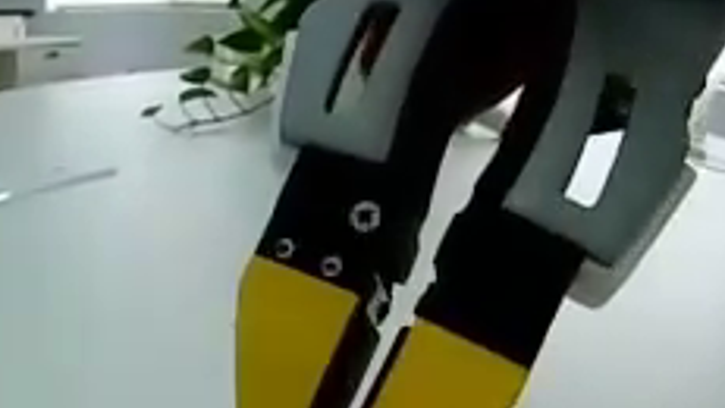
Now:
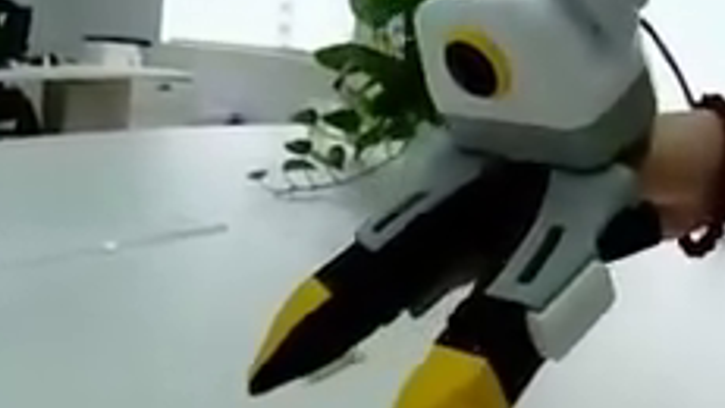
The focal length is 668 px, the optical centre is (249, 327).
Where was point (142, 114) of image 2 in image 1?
[29, 82]
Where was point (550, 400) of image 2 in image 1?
[563, 331]
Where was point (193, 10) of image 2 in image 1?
out of view
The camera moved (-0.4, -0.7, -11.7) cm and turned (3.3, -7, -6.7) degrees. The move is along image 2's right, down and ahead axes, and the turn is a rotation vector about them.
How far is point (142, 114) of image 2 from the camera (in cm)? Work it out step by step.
Match in image 1: (29, 82)
Lens distortion: too large to triangulate
Estimated depth ≈ 327.3 cm
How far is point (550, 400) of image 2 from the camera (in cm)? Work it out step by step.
Match in image 1: (563, 331)
Lens distortion: too large to triangulate
Estimated depth ≈ 40.9 cm
